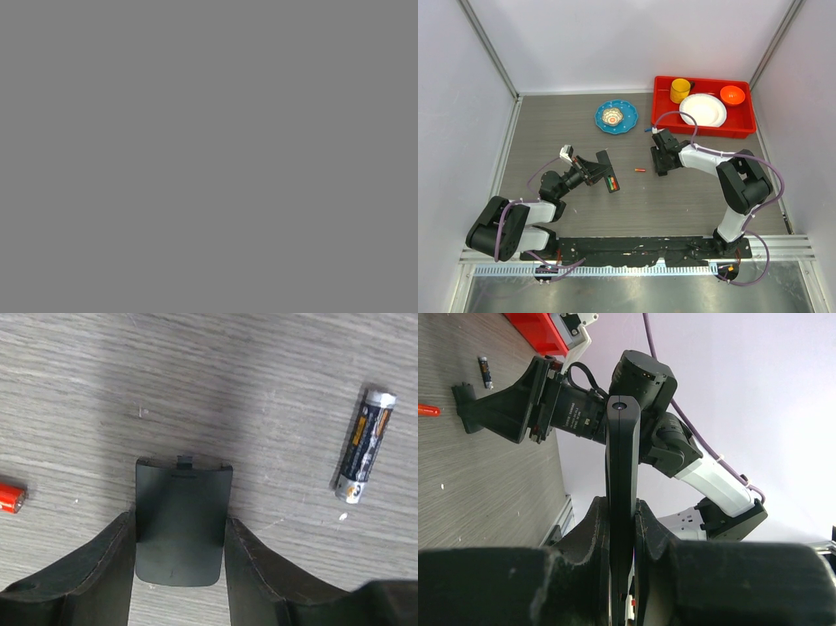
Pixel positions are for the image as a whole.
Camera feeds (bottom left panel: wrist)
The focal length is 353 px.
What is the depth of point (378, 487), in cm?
14.2
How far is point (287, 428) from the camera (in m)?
0.133
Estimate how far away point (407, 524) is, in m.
0.148
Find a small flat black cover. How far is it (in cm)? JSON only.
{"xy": [181, 522], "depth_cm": 14.0}
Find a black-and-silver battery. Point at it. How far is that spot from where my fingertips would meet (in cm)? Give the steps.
Where the fingertips would meet: pixel (180, 524), depth ≈ 14.9 cm
Black-and-silver battery: pixel (365, 446), depth ≈ 12.6 cm
Ahead = object depth - fingertip depth = 12.6 - 14.9 = -2.3 cm
Right of the fingertips ≈ 6.7 cm
Down from the fingertips ≈ -3.1 cm
Distance = sqrt(ahead^2 + right^2 + down^2) = sqrt((-2.3)^2 + 6.7^2 + (-3.1)^2) = 7.7 cm
